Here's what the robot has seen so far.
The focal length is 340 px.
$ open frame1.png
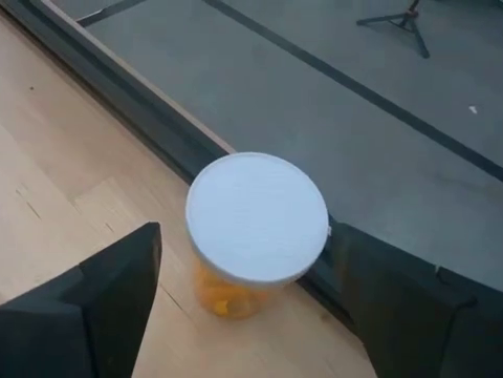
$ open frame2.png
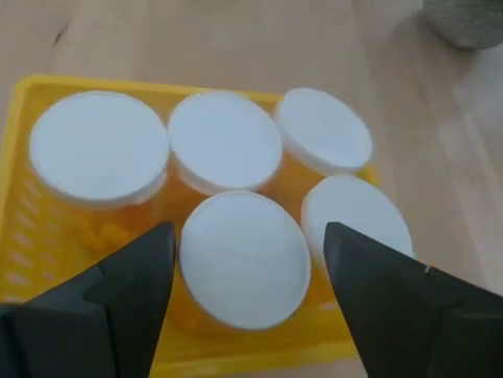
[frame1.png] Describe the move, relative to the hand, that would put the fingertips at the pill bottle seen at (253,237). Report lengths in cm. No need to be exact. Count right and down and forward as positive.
0, -1, -1
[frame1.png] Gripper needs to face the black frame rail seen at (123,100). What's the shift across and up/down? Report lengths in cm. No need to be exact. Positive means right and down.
-6, -3
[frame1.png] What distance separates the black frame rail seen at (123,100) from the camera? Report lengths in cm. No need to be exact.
20
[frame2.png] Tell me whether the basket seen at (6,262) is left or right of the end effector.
left
